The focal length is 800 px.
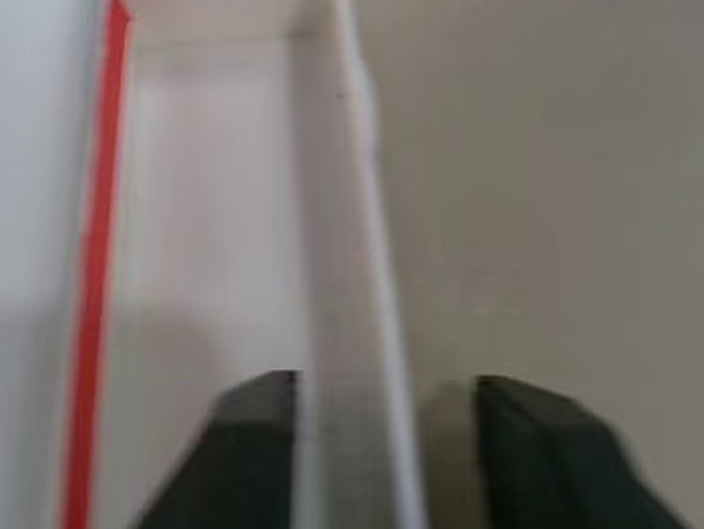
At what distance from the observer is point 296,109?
0.437 ft

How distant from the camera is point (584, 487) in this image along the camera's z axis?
70mm

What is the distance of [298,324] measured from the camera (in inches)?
4.31

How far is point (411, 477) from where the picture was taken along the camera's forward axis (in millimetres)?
91

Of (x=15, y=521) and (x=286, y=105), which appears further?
(x=286, y=105)

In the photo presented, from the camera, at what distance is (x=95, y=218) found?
118 mm

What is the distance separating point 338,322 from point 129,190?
41mm

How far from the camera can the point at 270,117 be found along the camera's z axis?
0.133 m

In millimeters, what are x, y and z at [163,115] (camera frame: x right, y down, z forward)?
(-31, -24, 134)

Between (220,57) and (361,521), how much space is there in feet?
0.281

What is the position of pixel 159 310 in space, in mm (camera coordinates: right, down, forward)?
(-27, 7, 112)

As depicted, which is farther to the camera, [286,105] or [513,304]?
[286,105]

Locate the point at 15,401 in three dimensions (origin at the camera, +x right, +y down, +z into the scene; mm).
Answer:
(-46, 18, 105)

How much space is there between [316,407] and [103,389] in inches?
1.14

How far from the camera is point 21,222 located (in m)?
0.123

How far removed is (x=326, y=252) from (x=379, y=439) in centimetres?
3.1

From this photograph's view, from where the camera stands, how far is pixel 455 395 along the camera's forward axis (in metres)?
0.104

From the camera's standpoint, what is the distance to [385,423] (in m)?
0.099

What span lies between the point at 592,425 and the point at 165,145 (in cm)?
8.2

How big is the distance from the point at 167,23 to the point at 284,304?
5.9 cm
